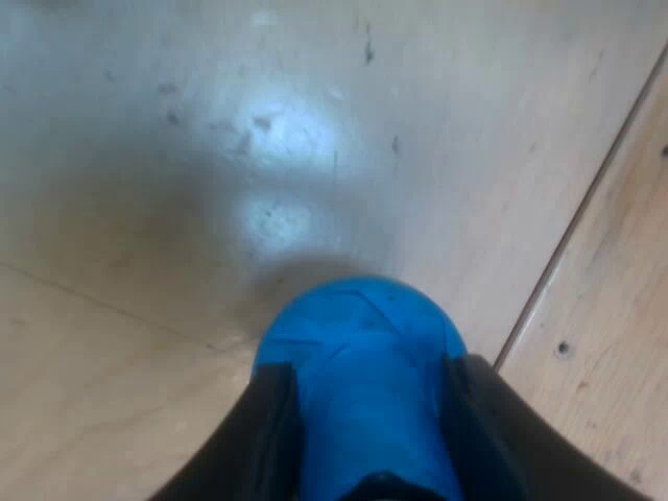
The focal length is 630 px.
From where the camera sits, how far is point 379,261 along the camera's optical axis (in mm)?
188

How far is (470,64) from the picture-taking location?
0.184 metres

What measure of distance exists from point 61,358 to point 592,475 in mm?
145

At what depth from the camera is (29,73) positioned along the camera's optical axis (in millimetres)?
161

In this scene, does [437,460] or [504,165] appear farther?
[504,165]

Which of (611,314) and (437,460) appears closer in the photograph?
(437,460)

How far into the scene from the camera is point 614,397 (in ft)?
0.689

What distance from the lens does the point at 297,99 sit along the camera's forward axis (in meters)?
0.176

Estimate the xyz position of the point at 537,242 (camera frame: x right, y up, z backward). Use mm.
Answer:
(60, 7, -197)

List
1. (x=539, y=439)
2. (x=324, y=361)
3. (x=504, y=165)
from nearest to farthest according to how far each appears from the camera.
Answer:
(x=539, y=439), (x=324, y=361), (x=504, y=165)

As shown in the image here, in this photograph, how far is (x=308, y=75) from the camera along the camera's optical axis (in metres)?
0.175

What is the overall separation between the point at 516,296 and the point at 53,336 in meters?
0.136

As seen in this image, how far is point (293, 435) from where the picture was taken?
104 millimetres

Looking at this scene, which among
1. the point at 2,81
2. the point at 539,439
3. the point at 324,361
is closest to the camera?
the point at 539,439

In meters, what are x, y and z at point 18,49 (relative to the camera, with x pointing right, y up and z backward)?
(-0.081, 0.054, -0.160)

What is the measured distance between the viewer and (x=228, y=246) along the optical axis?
179 mm

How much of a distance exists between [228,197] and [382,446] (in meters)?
0.103

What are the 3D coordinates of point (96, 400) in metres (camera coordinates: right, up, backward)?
(-0.069, -0.038, -0.179)

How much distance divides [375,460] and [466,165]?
0.120 metres

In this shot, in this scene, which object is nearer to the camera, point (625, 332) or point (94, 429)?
point (94, 429)

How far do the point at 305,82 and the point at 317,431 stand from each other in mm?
107

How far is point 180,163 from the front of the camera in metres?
0.173

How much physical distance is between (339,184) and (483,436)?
0.357 feet
